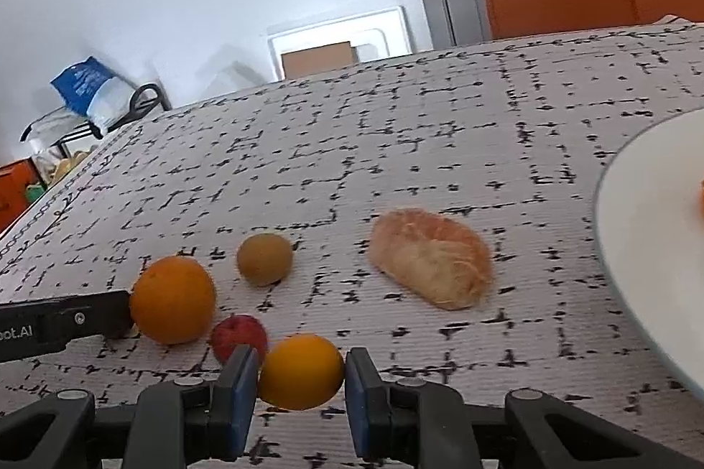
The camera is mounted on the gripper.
Q: If you walked around to the far side and faced the camera, would the soft peeled segment be on your right or left relative to the small orange @ (172, 299)?
A) left
B) right
A: A) left
Q: When the soft peeled segment is pulled away from the small orange @ (172, 299), which side of the soft peeled segment goes last, left or right?
A) left
B) right
A: A) left
